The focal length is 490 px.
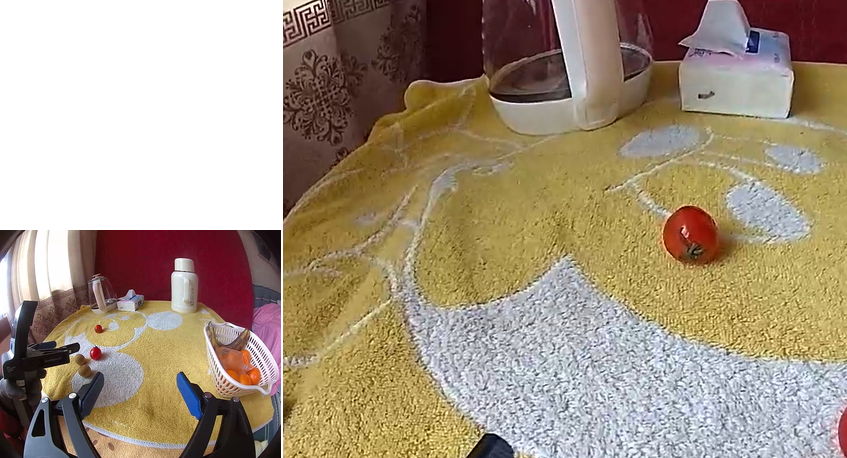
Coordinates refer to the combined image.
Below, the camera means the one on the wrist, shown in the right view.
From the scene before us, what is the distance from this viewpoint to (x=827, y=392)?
0.525 ft

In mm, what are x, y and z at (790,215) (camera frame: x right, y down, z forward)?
(126, -10, 258)

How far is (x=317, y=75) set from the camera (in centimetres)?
64.1

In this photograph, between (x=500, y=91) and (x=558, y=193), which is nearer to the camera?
(x=558, y=193)

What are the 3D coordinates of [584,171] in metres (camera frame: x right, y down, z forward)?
(0.012, -0.038, 0.325)

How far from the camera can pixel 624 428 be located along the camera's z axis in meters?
0.17

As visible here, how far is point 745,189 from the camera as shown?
0.28 m

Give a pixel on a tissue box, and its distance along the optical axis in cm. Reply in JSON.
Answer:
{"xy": [738, 72], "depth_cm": 36.8}

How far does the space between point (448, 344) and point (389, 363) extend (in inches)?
1.25

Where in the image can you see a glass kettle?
(566, 20)

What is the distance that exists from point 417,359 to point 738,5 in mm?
416

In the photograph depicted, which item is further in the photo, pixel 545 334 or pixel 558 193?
pixel 558 193

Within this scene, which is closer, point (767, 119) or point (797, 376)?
point (797, 376)

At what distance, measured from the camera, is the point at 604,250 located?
263 millimetres

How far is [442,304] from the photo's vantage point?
24.9 centimetres

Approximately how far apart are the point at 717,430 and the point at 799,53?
34.05 inches

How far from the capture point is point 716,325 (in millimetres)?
202

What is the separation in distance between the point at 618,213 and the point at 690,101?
6.51 inches

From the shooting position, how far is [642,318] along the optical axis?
215mm
